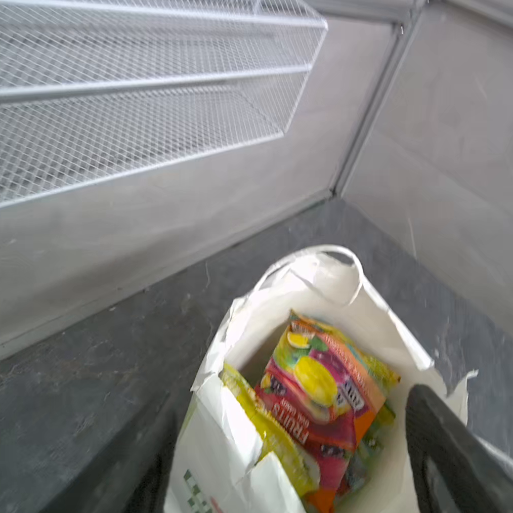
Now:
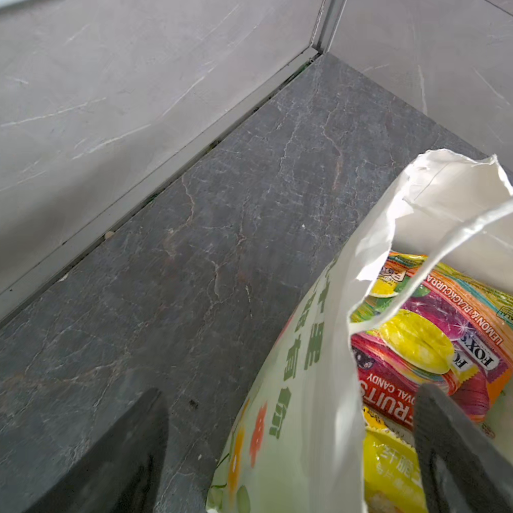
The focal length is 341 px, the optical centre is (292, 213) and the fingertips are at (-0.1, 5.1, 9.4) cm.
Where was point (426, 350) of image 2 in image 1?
[320, 388]
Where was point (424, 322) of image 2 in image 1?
[322, 369]
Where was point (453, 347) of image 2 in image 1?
[337, 389]
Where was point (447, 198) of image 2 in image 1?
[336, 287]
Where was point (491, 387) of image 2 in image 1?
[357, 422]
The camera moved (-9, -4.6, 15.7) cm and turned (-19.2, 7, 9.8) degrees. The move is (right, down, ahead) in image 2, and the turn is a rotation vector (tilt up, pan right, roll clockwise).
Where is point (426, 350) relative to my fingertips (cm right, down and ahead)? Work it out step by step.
Same point in image 1: (320, 388)
Lens distortion: small
Without the rotation = (320, 388) rotated by (19.2, -7, -9.8) degrees = (294, 258)
Disparity in x = 294 - 426 = -132 px
Pixels from centre = 294 - 292 = 2 px
Depth = (focal length * move right - pixels from centre * move ahead) / disparity = (341 * (-9) - 2 * 15.7) / (-132) = (-3069 - 31.4) / (-132) = -3100.4 / (-132) = 23.5 cm
Right of the camera ~ 9.3 cm
Down from the camera ~ 8.8 cm
Offset = (right, down, depth) - fingertips = (9.3, 8.8, 23.5) - (-0.1, 5.1, 9.4) = (9.4, 3.7, 14.1) cm
Would closing now pinch that exact spot? no
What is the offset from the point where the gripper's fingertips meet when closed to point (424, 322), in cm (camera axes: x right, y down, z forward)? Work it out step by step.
Same point in image 1: (322, 369)
Lens distortion: small
Without the rotation = (322, 369) rotated by (19.2, -7, -9.8) degrees = (294, 242)
Disparity in x = 294 - 424 = -130 px
Pixels from centre = 294 - 292 = 2 px
Depth = (focal length * move right - pixels from centre * move ahead) / disparity = (341 * (-9) - 2 * 15.7) / (-130) = (-3069 - 31.4) / (-130) = -3100.4 / (-130) = 23.8 cm
Right of the camera ~ 9.2 cm
Down from the camera ~ 7.1 cm
Offset = (right, down, depth) - fingertips = (9.2, 7.1, 23.8) - (-0.1, 5.1, 9.4) = (9.3, 2.0, 14.4) cm
Would closing now pinch that exact spot? no
